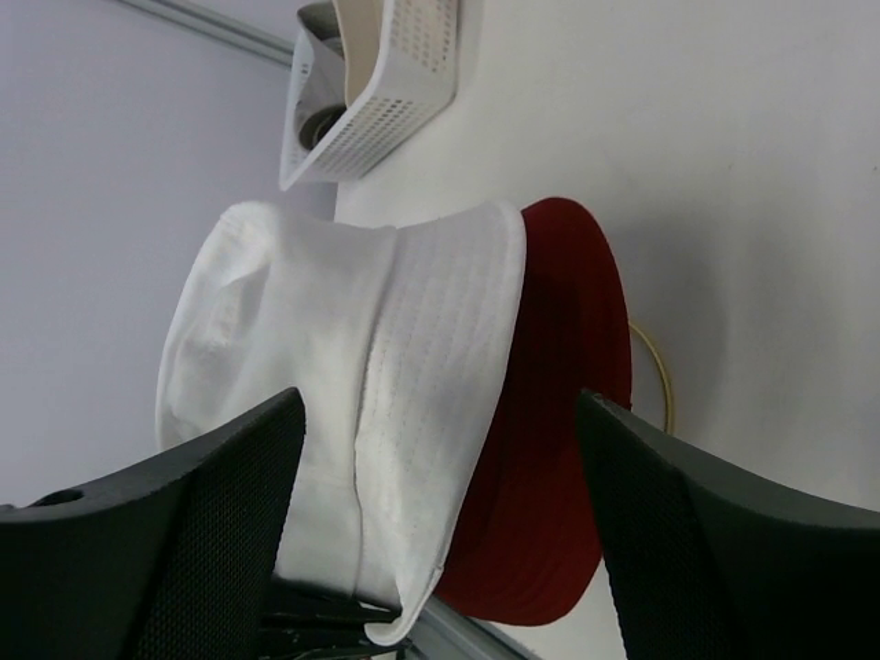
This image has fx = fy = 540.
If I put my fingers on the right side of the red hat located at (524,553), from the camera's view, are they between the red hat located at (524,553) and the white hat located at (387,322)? No.
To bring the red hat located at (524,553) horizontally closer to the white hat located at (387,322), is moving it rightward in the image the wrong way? Yes.
